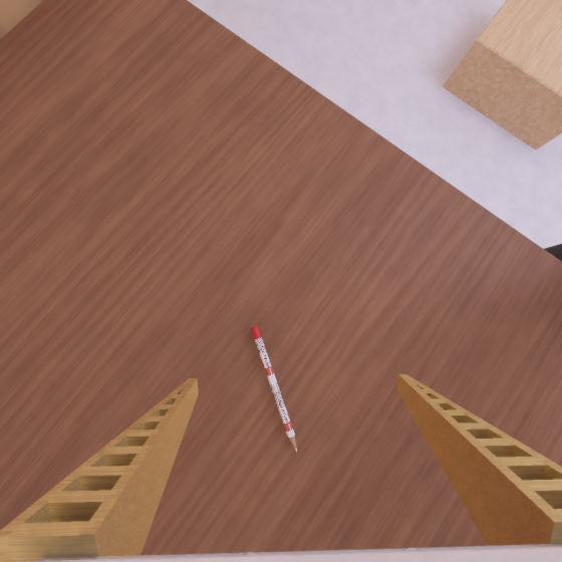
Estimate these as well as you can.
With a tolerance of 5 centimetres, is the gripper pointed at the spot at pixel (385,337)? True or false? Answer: false
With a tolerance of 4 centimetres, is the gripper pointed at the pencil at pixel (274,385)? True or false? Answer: false
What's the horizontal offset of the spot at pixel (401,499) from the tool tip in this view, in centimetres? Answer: right 11.1 centimetres
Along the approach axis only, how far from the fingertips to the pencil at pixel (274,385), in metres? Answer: 0.126 metres
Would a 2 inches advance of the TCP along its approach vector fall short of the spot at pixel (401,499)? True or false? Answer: true
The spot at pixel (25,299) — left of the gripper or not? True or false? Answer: true
